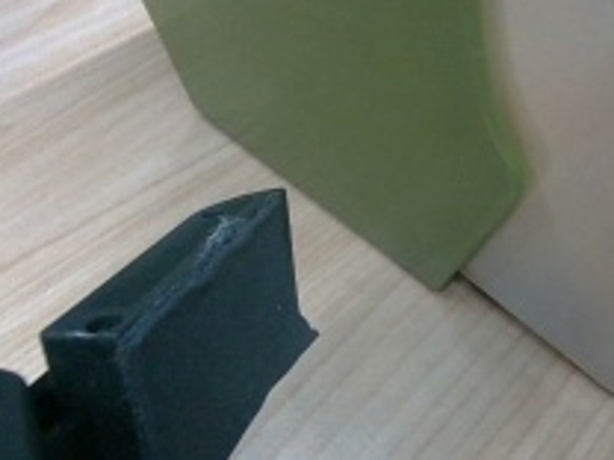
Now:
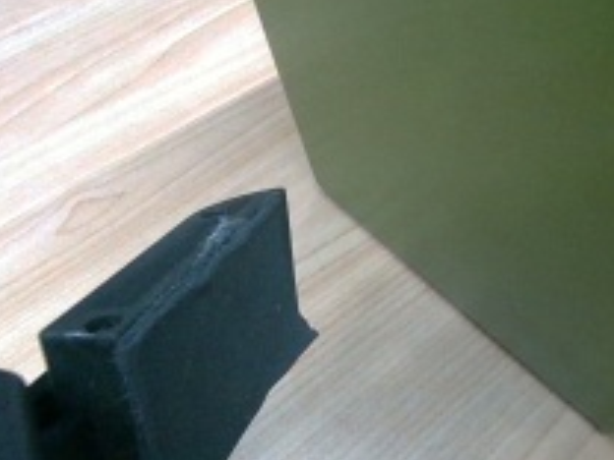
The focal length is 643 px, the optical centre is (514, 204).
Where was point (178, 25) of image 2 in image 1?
out of view
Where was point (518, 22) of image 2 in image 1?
out of view
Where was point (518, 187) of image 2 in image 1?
[314, 55]
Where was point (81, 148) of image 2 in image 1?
out of view
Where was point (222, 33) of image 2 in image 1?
out of view
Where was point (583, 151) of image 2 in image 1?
[338, 4]
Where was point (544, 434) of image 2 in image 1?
[385, 296]
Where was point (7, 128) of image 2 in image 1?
out of view
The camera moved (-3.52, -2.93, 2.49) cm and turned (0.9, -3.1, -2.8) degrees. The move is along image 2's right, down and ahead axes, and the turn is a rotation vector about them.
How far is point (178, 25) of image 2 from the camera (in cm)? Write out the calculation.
Match in image 1: out of view, so can't triangulate
Depth by eye: about 27.3 cm
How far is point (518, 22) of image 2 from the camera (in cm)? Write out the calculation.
Match in image 1: out of view, so can't triangulate
Depth by eye: about 9.2 cm
